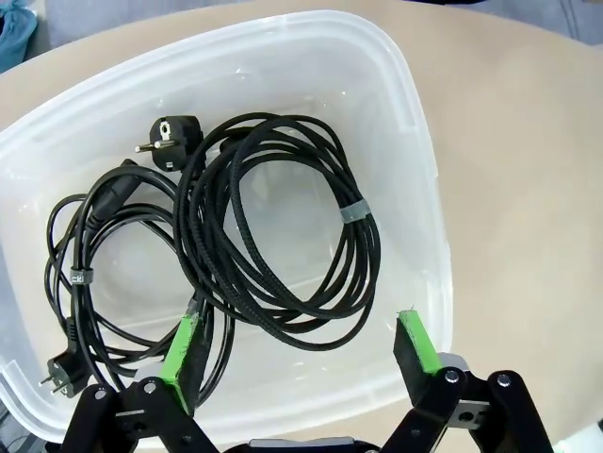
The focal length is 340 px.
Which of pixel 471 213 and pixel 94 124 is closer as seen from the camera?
pixel 94 124

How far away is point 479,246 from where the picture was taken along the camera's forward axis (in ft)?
0.919

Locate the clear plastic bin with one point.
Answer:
(414, 122)

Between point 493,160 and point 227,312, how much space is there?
0.248 metres

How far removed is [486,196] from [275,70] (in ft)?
0.684

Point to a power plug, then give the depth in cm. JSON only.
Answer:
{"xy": [169, 136], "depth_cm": 19.9}

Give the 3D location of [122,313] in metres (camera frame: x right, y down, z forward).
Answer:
(-0.156, 0.071, 0.266)

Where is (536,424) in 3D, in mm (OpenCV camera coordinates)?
(64, 52, 66)

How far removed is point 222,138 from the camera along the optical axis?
205mm

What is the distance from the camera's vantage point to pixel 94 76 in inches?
5.12

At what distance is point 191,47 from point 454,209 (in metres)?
0.235

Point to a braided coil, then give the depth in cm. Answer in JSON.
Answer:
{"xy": [283, 236], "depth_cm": 26.2}

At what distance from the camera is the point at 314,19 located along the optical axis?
0.130m

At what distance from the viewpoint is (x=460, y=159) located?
261mm

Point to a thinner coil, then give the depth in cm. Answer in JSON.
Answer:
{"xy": [89, 273], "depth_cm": 21.2}

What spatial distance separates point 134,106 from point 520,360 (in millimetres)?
441

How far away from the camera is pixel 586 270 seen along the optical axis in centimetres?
29.6

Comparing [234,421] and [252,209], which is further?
[252,209]

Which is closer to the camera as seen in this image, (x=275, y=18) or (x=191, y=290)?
(x=275, y=18)

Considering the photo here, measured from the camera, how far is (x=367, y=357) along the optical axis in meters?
0.301

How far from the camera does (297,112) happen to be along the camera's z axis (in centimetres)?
23.5
